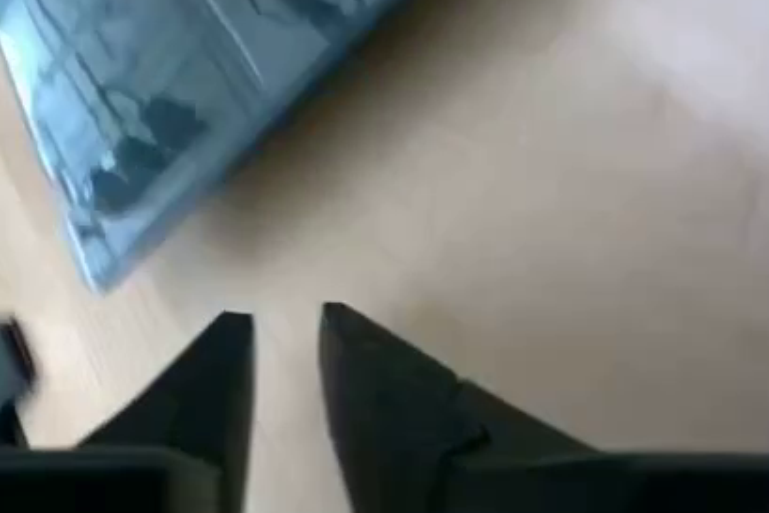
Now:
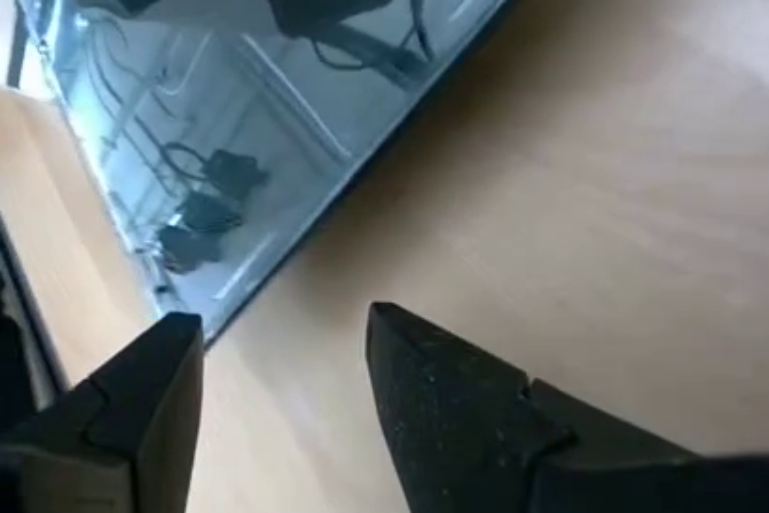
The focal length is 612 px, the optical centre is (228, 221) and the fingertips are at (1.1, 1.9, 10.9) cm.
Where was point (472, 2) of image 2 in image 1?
out of view
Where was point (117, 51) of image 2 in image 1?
out of view
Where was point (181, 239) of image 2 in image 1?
[114, 185]
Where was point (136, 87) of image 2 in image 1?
[78, 21]
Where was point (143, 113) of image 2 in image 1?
[84, 50]
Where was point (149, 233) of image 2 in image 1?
[80, 175]
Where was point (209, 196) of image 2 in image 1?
[144, 143]
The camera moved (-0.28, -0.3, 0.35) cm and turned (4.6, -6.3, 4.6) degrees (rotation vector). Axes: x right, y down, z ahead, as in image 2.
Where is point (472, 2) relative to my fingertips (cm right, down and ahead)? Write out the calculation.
In image 1: out of view, so can't triangulate
Estimated depth ≈ 9.2 cm
Right of the camera = (x − centre x) × depth / focal length = (472 − 228) × 9.2 / 612 = 3.7 cm
Down from the camera = (y − centre y) × depth / focal length = (2 − 221) × 9.2 / 612 = -3.3 cm
From the fingertips = (right, down, depth) − fingertips = (3.7, -3.3, 9.2) − (1.1, 1.9, 10.9) = (2.6, -5.2, -1.7) cm
Between the fingers? no
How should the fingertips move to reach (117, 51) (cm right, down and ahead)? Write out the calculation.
In image 1: out of view, so can't triangulate
Estimated depth ≈ 16.0 cm
Right of the camera = (x − centre x) × depth / focal length = (117 − 228) × 16.0 / 612 = -2.9 cm
Down from the camera = (y − centre y) × depth / focal length = (51 − 221) × 16.0 / 612 = -4.4 cm
From the fingertips = (right, down, depth) − fingertips = (-2.9, -4.4, 16.0) − (1.1, 1.9, 10.9) = (-4.0, -6.3, 5.1) cm
Between the fingers? no
